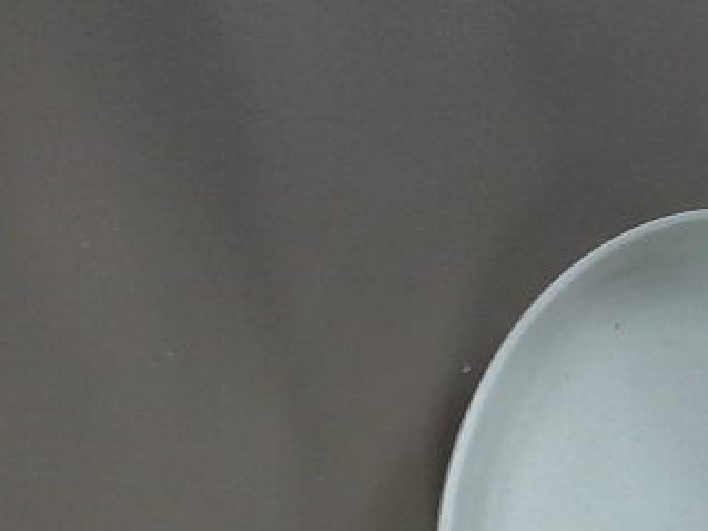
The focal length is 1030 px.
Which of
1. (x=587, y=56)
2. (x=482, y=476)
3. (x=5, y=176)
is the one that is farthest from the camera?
(x=587, y=56)

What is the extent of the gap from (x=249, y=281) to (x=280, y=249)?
0.012m

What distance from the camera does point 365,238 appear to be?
27.9 cm

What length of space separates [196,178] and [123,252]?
0.086ft

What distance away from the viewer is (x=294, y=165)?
10.82 inches

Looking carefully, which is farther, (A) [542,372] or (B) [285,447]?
(A) [542,372]

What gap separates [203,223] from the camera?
264 millimetres

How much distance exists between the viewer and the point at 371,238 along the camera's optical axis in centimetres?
28.0

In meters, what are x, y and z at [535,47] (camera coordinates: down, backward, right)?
(-0.063, -0.308, 0.053)

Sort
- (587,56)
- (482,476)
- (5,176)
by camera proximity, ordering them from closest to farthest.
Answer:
1. (5,176)
2. (482,476)
3. (587,56)

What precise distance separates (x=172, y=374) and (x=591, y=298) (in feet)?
0.387

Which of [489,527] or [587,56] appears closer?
[489,527]

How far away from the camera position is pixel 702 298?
31.0cm

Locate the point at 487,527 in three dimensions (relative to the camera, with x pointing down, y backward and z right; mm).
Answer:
(71, -274, 36)

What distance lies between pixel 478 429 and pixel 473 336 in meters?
0.034

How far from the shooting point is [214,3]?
274 mm

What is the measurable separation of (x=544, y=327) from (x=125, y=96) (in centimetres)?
12.1

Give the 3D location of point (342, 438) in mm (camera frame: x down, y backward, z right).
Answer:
(45, -269, -3)

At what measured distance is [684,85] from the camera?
32.6cm

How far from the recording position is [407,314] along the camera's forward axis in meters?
0.281

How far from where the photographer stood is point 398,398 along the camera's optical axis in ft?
0.907

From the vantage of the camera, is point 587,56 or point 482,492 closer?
point 482,492
